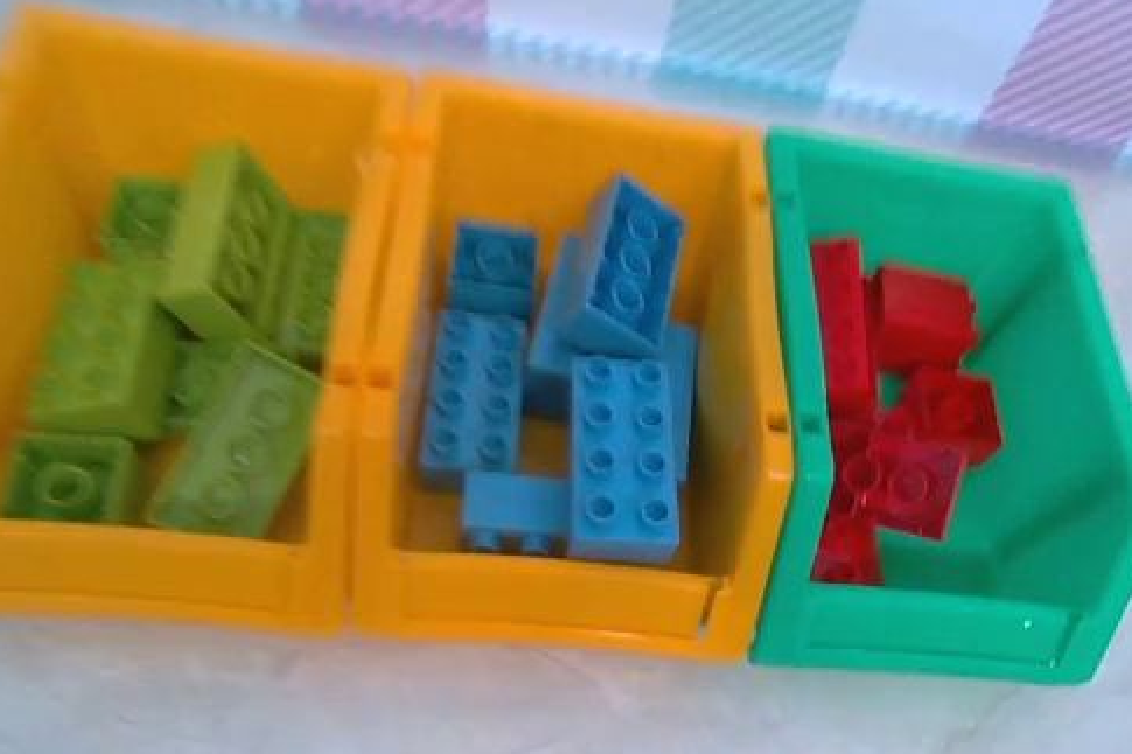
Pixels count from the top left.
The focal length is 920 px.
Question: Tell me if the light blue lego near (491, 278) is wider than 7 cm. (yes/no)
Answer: No.

